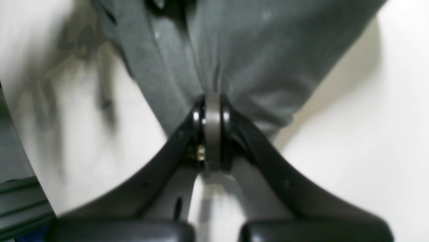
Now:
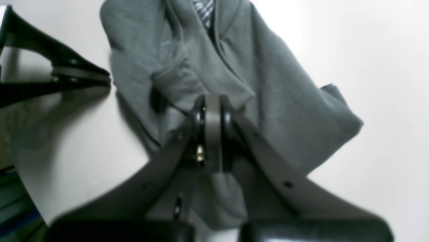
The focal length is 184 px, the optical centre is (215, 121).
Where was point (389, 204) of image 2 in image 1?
out of view
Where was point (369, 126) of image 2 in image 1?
out of view
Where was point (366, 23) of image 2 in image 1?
out of view
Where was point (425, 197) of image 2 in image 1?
out of view
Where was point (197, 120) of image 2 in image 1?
on the gripper
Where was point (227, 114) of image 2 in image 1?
on the gripper
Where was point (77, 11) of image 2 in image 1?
out of view
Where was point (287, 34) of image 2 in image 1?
out of view
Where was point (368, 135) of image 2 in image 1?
out of view
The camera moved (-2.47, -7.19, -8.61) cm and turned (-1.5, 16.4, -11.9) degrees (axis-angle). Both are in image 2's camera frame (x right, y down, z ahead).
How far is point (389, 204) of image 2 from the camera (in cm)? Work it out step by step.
Same point in image 1: out of view, so can't triangulate
Estimated depth ≈ 20.6 cm
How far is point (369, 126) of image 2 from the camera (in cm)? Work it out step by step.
Same point in image 1: out of view, so can't triangulate
Estimated depth ≈ 19.9 cm
